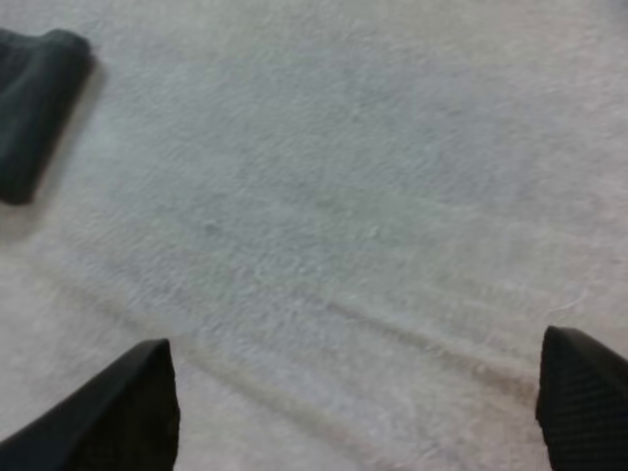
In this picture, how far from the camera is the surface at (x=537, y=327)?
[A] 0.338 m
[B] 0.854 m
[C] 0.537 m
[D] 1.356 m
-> A
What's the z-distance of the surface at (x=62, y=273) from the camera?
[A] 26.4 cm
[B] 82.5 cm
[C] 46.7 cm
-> C
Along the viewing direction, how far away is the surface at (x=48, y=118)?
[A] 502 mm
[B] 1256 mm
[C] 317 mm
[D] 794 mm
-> A
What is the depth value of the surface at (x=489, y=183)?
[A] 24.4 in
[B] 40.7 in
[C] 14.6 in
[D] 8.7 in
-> C
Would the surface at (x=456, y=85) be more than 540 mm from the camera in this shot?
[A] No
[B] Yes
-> A
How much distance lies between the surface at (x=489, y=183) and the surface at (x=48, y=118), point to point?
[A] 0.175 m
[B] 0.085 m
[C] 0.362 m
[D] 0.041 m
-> C
